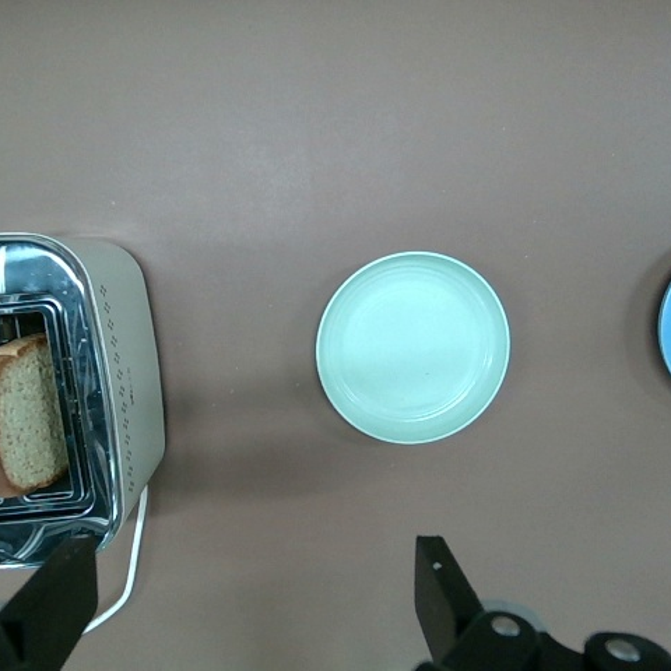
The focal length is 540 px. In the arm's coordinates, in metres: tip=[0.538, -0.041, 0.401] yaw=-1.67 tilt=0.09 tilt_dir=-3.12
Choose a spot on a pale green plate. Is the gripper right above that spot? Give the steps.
Pale green plate: pixel (414, 343)
Spot straight below the gripper: (278, 332)
Gap right in the image ≈ 0.142 m
Gap up in the image ≈ -0.014 m
Image right, in the arm's axes = (cos(yaw), sin(yaw)) = (cos(-1.67), sin(-1.67)) = (-0.099, -0.995)
Image up, in the arm's axes = (-sin(yaw), cos(yaw)) = (0.995, -0.099)
Move = gap right × image right + gap up × image up = 0.142 × (-0.099, -0.995) + (-0.014) × (0.995, -0.099) = (-0.028, -0.140) m
Goal = tip + move = (0.538, -0.041) + (-0.028, -0.140) = (0.510, -0.181) m
Length of the move = √((-0.028)² + (-0.140)²) = 0.143 m
Lined up (within 0.02 m)? 0.143 ≥ 0.02, so no
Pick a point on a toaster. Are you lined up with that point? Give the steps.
Toaster: pixel (0, 287)
Spot straight below the gripper: (278, 332)
Gap right in the image ≈ -0.189 m
Gap up in the image ≈ 0.067 m
Image right, in the arm's axes = (cos(yaw), sin(yaw)) = (cos(-1.67), sin(-1.67)) = (-0.099, -0.995)
Image up, in the arm's axes = (-sin(yaw), cos(yaw)) = (0.995, -0.099)
Move = gap right × image right + gap up × image up = -0.189 × (-0.099, -0.995) + 0.067 × (0.995, -0.099) = (0.085, 0.181) m
Goal = tip + move = (0.538, -0.041) + (0.085, 0.181) = (0.623, 0.140) m
Length of the move = √(0.085² + 0.181²) = 0.200 m
Lined up (within 0.02 m)? 0.200 ≥ 0.02, so no
